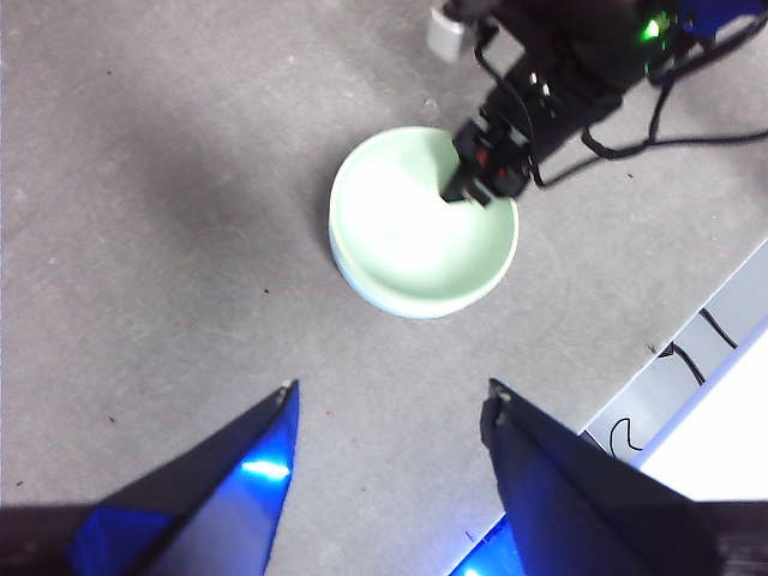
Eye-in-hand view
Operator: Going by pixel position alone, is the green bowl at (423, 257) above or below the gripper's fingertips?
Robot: Above.
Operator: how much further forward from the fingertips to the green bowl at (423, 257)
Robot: 31.9 centimetres.
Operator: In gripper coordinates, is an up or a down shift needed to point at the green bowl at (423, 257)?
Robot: Down.
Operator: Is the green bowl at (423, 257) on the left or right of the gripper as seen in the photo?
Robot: Right.
